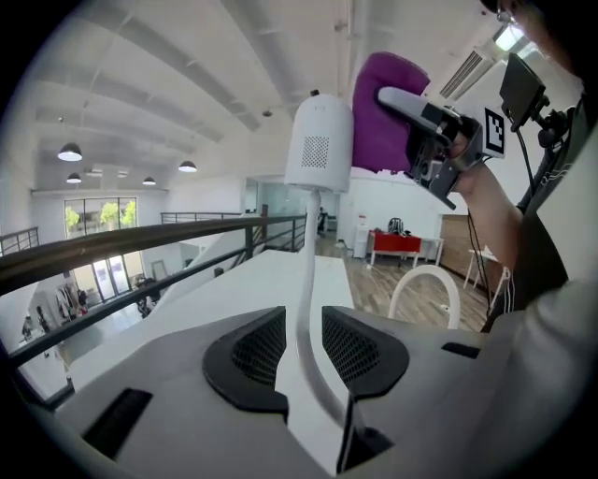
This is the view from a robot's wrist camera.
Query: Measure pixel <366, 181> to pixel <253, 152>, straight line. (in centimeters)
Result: 381.4 cm.
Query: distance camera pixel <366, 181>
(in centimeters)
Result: 371.1 cm.
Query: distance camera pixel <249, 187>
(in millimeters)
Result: 5823 mm.
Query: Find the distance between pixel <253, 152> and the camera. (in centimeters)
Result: 433.5 cm.
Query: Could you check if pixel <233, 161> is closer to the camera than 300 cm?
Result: No.
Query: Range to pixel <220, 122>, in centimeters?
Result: 331.1 cm.
